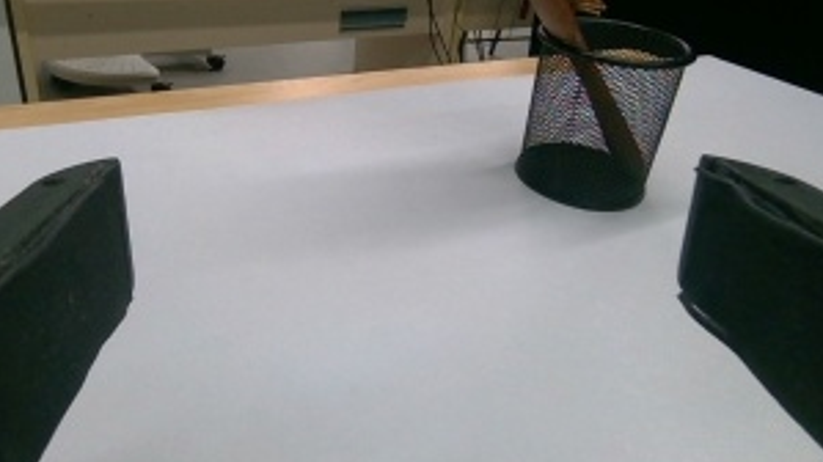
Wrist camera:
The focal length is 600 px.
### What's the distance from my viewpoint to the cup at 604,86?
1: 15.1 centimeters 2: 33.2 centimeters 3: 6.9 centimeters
2

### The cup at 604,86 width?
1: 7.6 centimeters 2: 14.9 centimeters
1

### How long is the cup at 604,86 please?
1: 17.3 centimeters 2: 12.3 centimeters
2

